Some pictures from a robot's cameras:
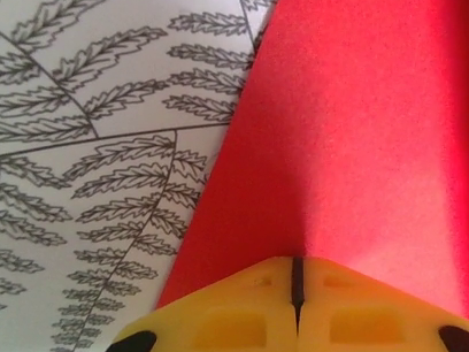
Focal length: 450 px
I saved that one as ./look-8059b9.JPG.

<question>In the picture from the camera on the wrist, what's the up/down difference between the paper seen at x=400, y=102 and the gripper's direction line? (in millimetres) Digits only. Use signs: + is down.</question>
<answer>-37</answer>
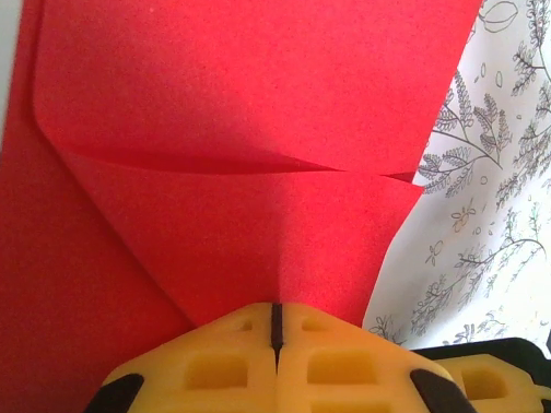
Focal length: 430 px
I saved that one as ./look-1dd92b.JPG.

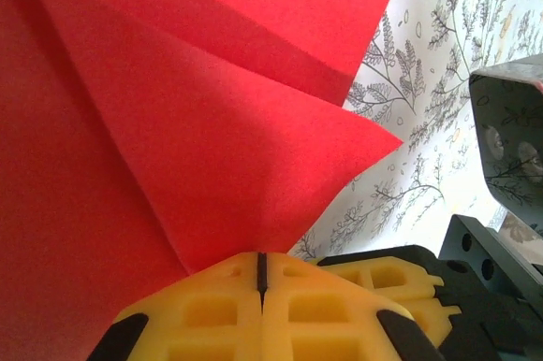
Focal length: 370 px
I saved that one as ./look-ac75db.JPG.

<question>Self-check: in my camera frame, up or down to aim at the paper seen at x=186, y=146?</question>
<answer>up</answer>
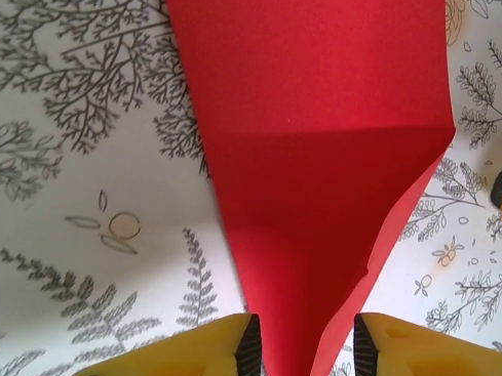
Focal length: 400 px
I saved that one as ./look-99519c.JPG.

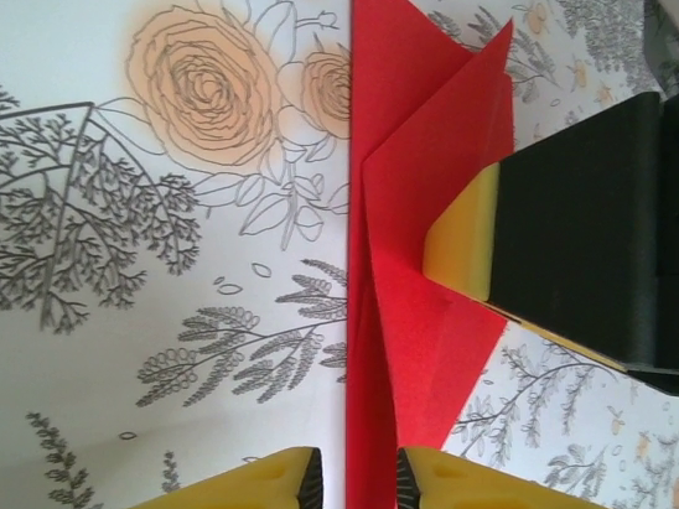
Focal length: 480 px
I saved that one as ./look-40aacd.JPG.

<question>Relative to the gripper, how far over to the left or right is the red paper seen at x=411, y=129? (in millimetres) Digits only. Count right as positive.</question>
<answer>+18</answer>
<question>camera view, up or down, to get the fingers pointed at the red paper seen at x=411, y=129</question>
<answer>up</answer>
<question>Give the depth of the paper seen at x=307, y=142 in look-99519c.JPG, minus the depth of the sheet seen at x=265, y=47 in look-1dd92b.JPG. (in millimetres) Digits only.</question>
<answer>52</answer>
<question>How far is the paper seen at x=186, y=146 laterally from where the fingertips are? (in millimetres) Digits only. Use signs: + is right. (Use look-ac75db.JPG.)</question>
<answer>-15</answer>
